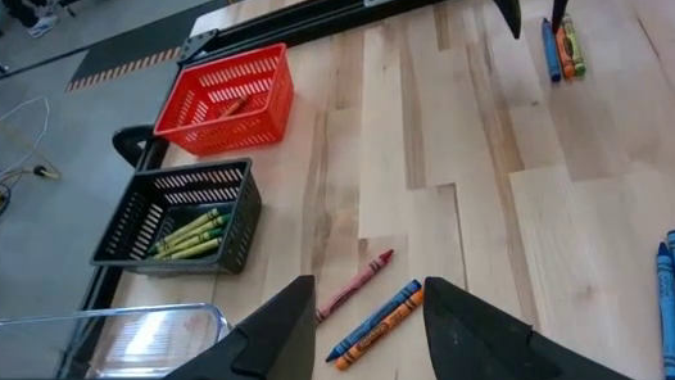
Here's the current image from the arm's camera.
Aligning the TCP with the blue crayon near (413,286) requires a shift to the right.
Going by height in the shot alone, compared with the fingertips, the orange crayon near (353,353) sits lower.
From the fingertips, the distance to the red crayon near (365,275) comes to 232 mm.
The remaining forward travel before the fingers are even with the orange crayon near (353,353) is 160 mm.
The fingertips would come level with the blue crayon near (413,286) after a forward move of 185 mm.
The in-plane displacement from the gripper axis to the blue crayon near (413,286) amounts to 50 mm to the right and 100 mm down.
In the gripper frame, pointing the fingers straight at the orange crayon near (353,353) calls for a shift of 4 mm to the right and 141 mm down.
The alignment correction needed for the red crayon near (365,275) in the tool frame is 15 mm to the right and 101 mm down.
